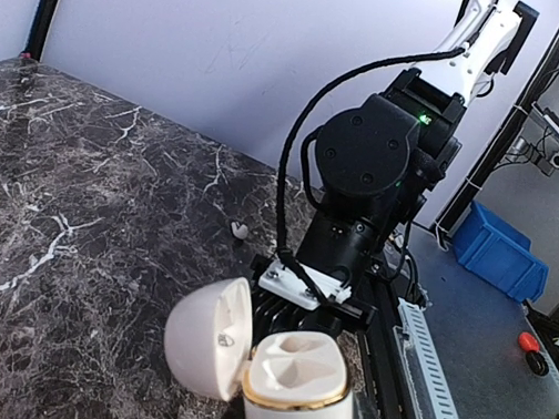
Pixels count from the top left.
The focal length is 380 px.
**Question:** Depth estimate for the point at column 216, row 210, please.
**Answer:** 49.9 centimetres

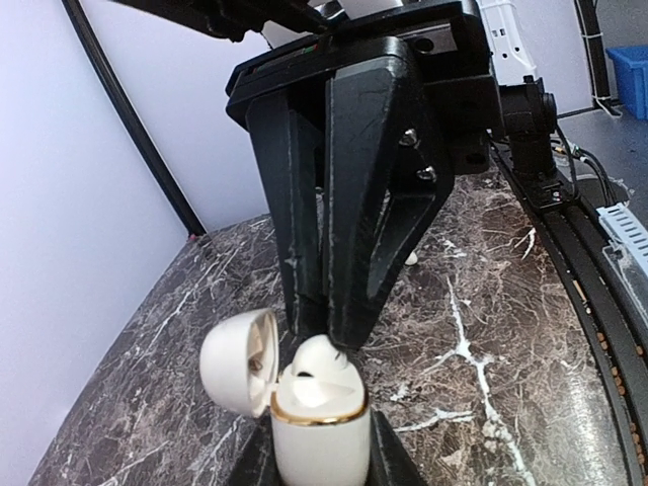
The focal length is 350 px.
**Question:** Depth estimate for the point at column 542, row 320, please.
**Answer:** 26.3 centimetres

